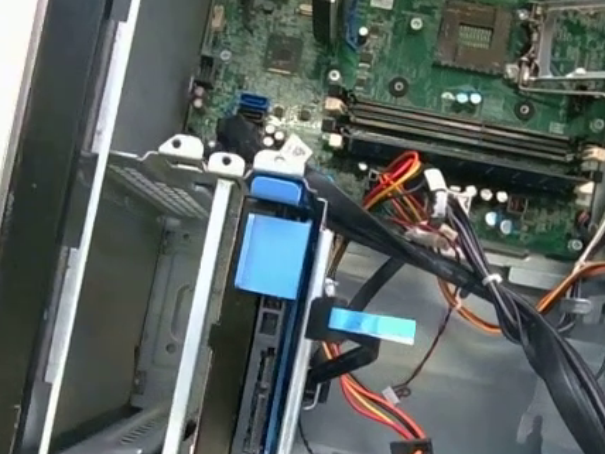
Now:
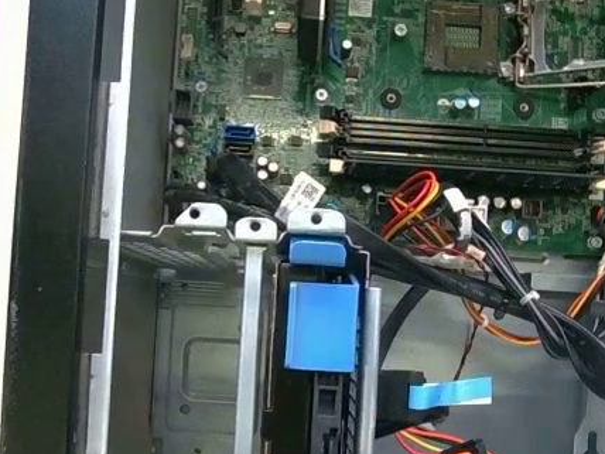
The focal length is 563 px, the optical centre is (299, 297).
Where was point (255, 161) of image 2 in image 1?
[263, 129]
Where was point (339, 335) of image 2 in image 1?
[287, 265]
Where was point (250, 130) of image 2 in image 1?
[264, 100]
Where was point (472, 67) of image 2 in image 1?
[479, 65]
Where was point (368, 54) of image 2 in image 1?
[383, 43]
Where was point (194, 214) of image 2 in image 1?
[176, 144]
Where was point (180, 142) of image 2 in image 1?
[198, 102]
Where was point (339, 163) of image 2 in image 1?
[339, 138]
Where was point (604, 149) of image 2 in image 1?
[593, 156]
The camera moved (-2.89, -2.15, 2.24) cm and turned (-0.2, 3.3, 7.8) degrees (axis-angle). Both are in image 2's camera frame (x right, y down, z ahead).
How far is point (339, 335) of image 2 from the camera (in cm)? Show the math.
In image 1: (287, 265)
Lens distortion: small
Without the rotation = (287, 265) rotated by (0.2, -3.3, -7.8) degrees = (250, 267)
Parallax in x = 250 - 339 = -89 px
Pixels from centre = 250 - 299 = -49 px
Depth = (focal length * move right - pixels from centre * move ahead) / parallax = (563 * (-2.89) - (-49) * 2.24) / (-89) = (-1627.07 - (-109.76)) / (-89) = -1517.31 / (-89) = 17.0 cm
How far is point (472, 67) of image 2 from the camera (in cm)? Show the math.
In image 1: (479, 65)
Lens distortion: small
Without the rotation = (479, 65) rotated by (0.2, -3.3, -7.8) degrees = (412, 46)
Parallax in x = 412 - 472 = -60 px
Pixels from centre = 412 - 299 = 113 px
Depth = (focal length * move right - pixels from centre * move ahead) / parallax = (563 * (-2.89) - 113 * 2.24) / (-60) = (-1627.07 - 253.12) / (-60) = -1880.19 / (-60) = 31.3 cm
